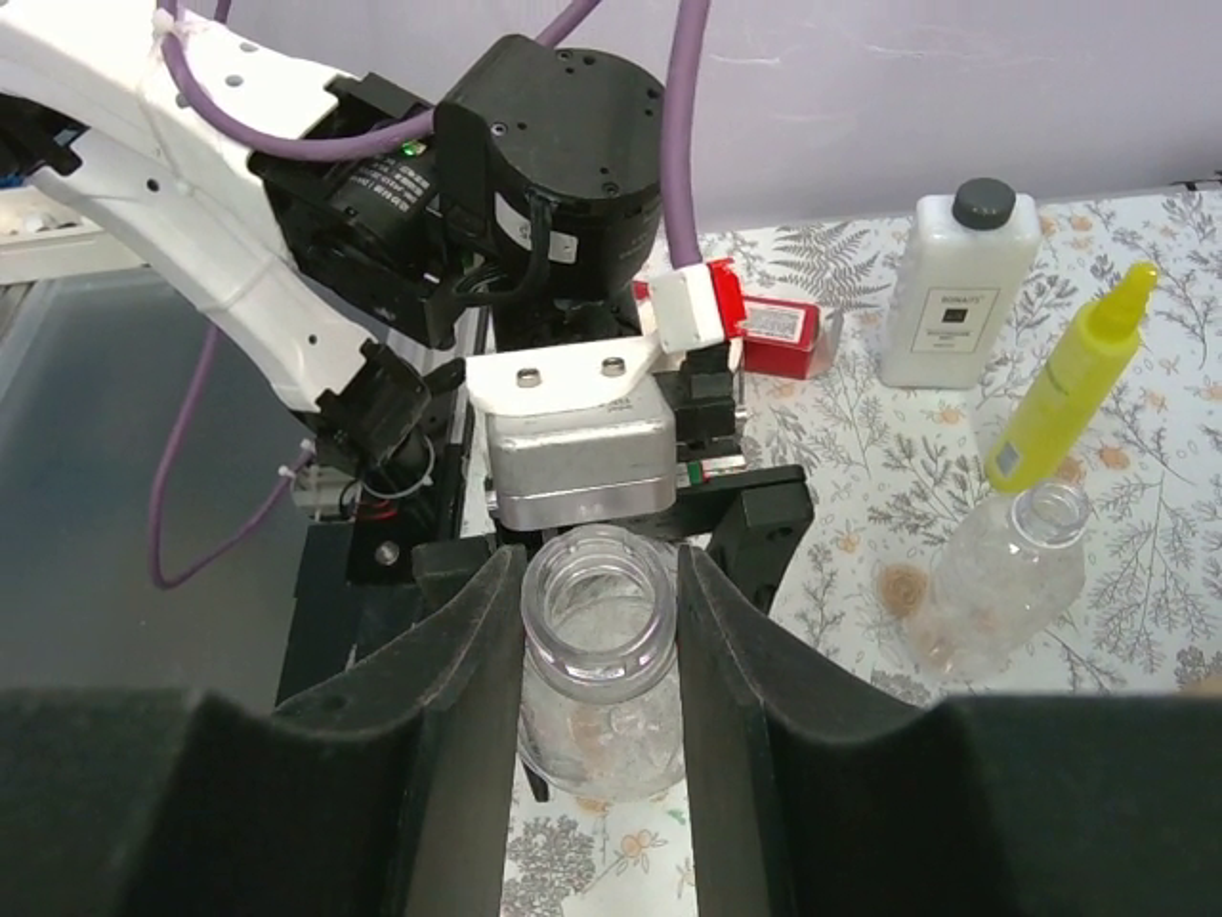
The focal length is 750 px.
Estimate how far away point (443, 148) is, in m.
0.225
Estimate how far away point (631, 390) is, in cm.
16.9
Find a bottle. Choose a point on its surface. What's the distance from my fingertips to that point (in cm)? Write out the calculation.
Where the fingertips would meet: pixel (604, 563), depth ≈ 14.9 cm
Bottle: pixel (974, 243), depth ≈ 47.9 cm
Forward = object depth - fingertip depth = 47.9 - 14.9 = 33.0 cm
Right of the fingertips ≈ 23.5 cm
Down from the fingertips ≈ -16.3 cm
Total distance = √(forward² + right² + down²) = √(33.0² + 23.5² + (-16.3)²) = 43.7 cm
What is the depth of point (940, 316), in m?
0.536
